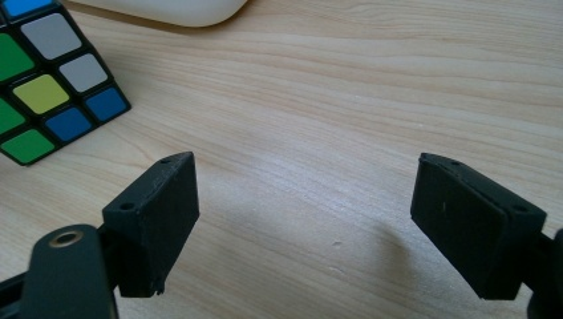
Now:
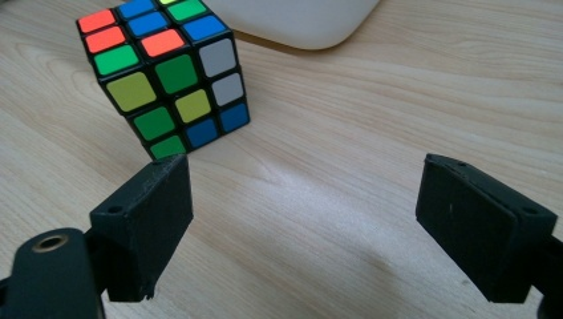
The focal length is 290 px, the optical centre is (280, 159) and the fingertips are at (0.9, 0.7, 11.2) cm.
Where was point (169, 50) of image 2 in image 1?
out of view
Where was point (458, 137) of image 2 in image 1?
[343, 100]
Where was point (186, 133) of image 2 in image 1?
[46, 126]
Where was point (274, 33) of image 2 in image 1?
[155, 12]
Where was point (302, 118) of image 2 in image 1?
[186, 98]
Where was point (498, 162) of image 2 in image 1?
[380, 120]
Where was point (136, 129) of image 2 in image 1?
out of view
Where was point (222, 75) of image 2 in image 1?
[69, 56]
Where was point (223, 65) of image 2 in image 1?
[65, 45]
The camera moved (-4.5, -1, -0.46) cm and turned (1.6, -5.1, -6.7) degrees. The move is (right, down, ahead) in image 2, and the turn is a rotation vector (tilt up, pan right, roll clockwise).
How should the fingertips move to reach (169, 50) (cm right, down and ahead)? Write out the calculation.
Match in image 1: out of view, so can't triangulate
Depth by eye: about 11.3 cm
Right of the camera = (x - centre x) * depth / focal length = (169 - 280) * 11.3 / 290 = -4.3 cm
Down from the camera = (y - centre y) * depth / focal length = (50 - 159) * 11.3 / 290 = -4.2 cm
From the fingertips = (right, down, depth) - fingertips = (-4.3, -4.2, 11.3) - (0.9, 0.7, 11.2) = (-5.2, -4.9, 0.1) cm
Between the fingers? no
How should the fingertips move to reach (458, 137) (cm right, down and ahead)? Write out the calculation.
Match in image 1: (343, 100)
Lens distortion: small
Corrected for the turn = (343, 100) rotated by (-1.6, 5.1, 6.7) degrees = (376, 116)
Disparity in x = 376 - 458 = -82 px
Pixels from centre = 376 - 280 = 96 px
Depth = (focal length * move right - pixels from centre * move ahead) / disparity = (290 * (-4.5) - 96 * (-0.46)) / (-82) = (-1305 - (-44.16)) / (-82) = -1260.84 / (-82) = 15.4 cm
Right of the camera = (x - centre x) * depth / focal length = (458 - 280) * 15.4 / 290 = 9.5 cm
Down from the camera = (y - centre y) * depth / focal length = (137 - 159) * 15.4 / 290 = -1.2 cm
From the fingertips = (right, down, depth) - fingertips = (9.5, -1.2, 15.4) - (0.9, 0.7, 11.2) = (8.6, -1.9, 4.2) cm
Between the fingers? no
